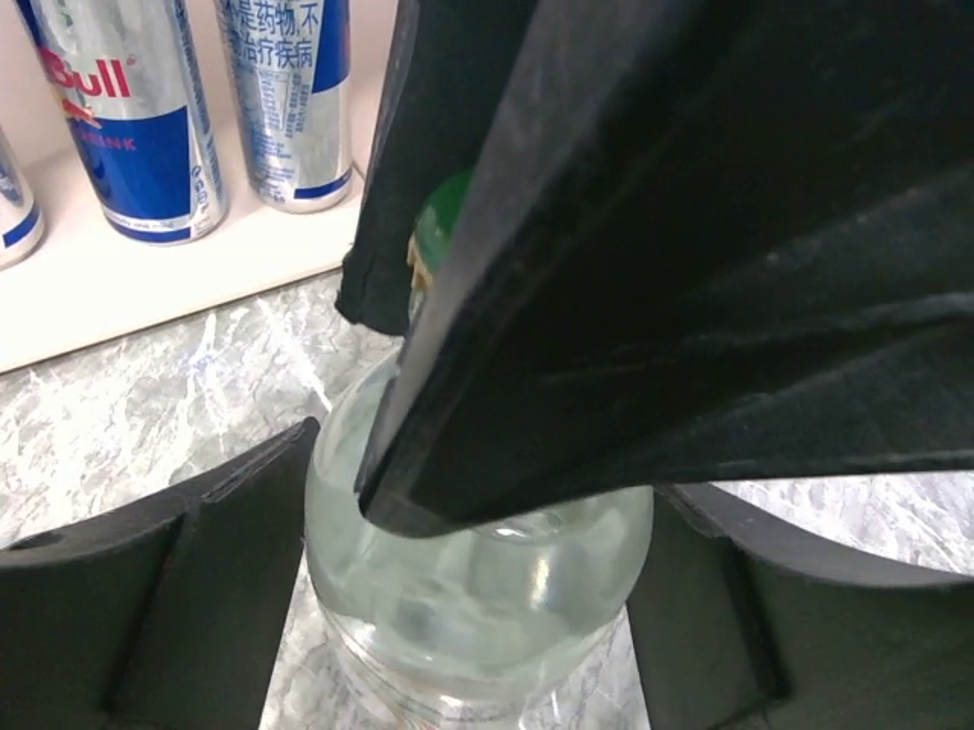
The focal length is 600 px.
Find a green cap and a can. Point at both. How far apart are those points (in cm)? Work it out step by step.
Green cap: pixel (431, 239), depth: about 7.2 cm
Can: pixel (119, 64), depth: about 20.4 cm
Difference across the image: about 15.0 cm
Depth difference = 20.4 - 7.2 = 13.2 cm
Total distance = sqrt(difference across the image^2 + depth difference^2) = sqrt(15.0^2 + 13.2^2) = 20.0 cm
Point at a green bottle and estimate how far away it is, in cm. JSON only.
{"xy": [454, 627], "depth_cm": 9.7}
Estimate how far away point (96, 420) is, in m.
0.245
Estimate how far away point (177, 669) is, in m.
0.083
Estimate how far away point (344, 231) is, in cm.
30.2
